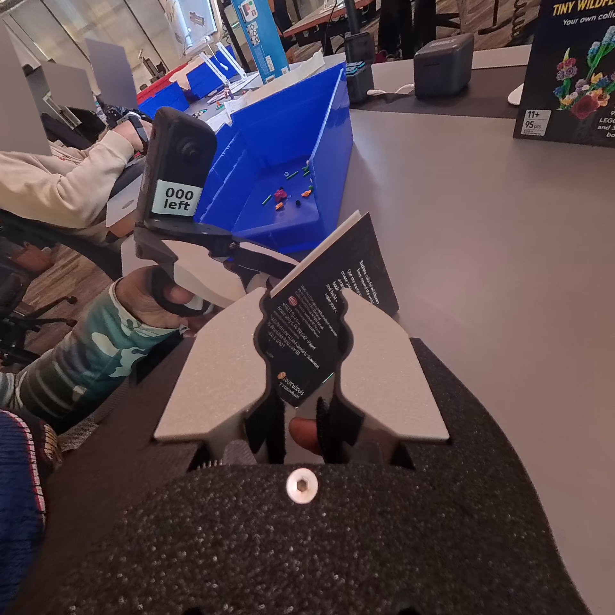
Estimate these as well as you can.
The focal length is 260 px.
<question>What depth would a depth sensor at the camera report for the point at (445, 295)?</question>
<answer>The depth is 21.7 centimeters.</answer>
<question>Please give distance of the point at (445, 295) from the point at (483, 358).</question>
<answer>About 5.9 centimeters, straight-line.</answer>
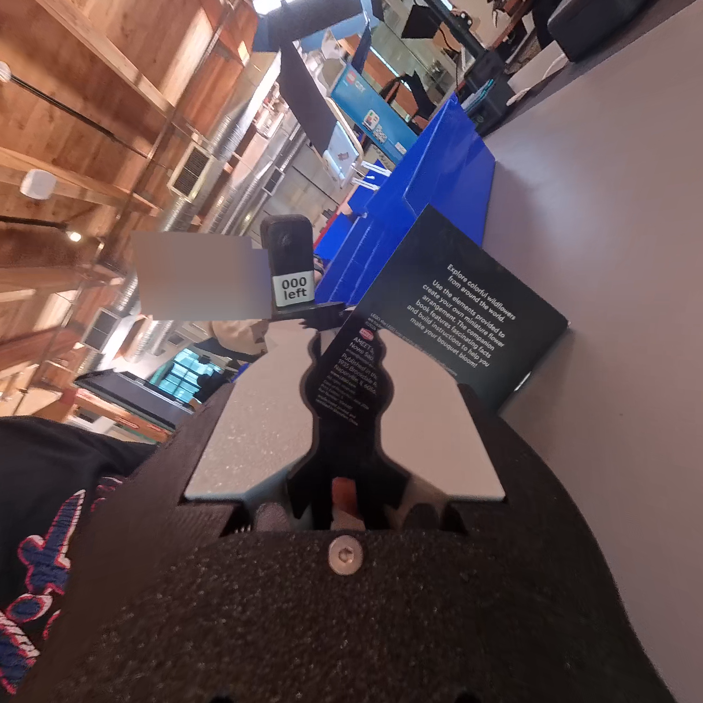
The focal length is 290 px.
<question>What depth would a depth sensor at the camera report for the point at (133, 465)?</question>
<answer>The depth is 32.2 centimeters.</answer>
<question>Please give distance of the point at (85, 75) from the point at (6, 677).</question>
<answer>About 443.9 centimeters, straight-line.</answer>
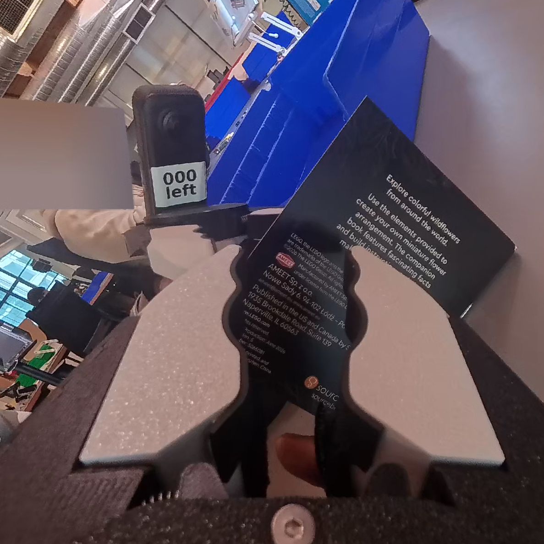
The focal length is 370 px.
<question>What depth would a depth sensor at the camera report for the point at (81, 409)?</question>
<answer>The depth is 7.3 centimeters.</answer>
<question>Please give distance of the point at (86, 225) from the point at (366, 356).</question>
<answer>About 104.9 centimeters, straight-line.</answer>
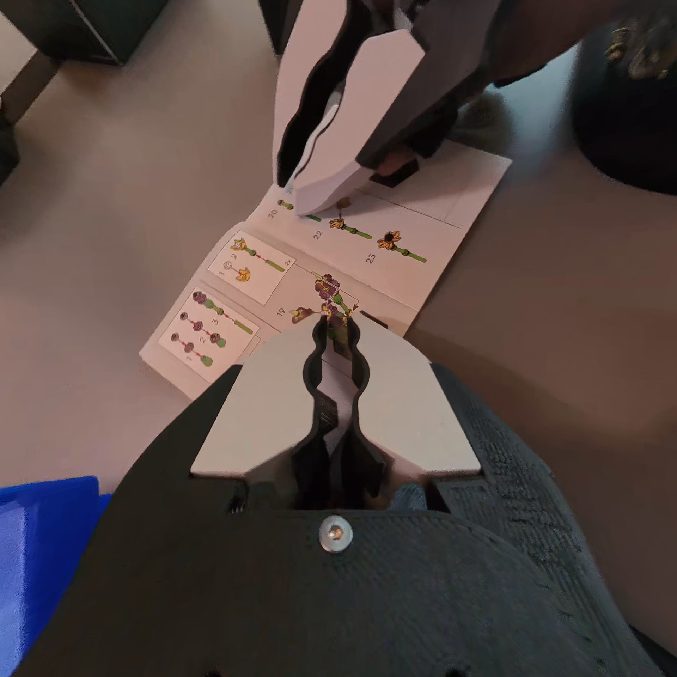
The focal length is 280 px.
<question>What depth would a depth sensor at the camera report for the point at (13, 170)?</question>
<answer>The depth is 23.1 centimeters.</answer>
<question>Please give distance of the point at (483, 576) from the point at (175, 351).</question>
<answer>About 16.8 centimeters, straight-line.</answer>
